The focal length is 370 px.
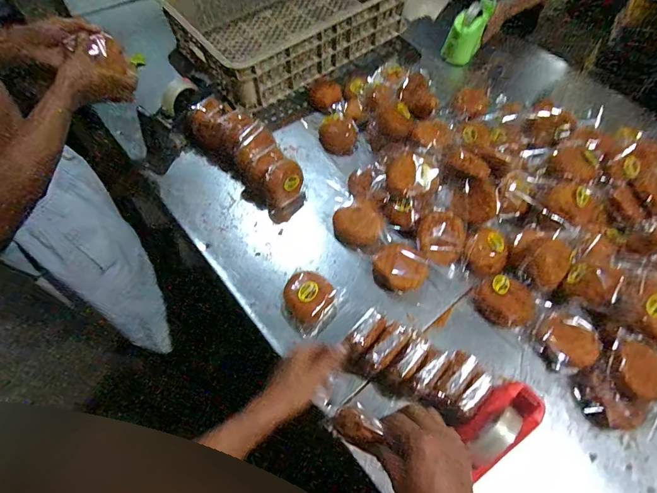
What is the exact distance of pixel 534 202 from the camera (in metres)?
0.774

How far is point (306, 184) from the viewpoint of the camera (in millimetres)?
850

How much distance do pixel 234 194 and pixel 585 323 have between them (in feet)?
2.423

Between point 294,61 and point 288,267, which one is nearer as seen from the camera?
point 288,267

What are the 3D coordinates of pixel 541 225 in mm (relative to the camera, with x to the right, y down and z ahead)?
(438, -43, 757)

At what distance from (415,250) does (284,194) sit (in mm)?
297

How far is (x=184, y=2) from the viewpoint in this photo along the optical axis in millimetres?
1072

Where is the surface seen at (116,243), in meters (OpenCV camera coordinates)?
(-0.502, -0.007, 0.873)

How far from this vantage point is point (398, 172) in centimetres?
79.9

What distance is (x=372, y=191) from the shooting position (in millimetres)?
818

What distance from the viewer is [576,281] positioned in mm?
699

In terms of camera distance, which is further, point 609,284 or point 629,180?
point 629,180

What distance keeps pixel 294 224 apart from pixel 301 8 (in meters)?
0.831

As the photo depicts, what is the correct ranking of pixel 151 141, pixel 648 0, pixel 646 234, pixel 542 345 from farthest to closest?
pixel 648 0 → pixel 151 141 → pixel 646 234 → pixel 542 345

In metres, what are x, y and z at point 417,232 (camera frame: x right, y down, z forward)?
(0.183, -0.028, 0.762)

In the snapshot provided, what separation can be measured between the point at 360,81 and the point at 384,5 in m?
0.231

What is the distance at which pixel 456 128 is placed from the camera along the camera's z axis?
0.883 meters

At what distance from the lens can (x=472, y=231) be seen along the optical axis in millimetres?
770

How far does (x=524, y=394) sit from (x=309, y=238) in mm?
471

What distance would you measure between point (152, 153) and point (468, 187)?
0.735 metres

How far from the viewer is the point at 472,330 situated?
2.296ft

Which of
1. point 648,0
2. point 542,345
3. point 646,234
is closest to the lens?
point 542,345

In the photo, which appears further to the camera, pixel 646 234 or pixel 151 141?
pixel 151 141
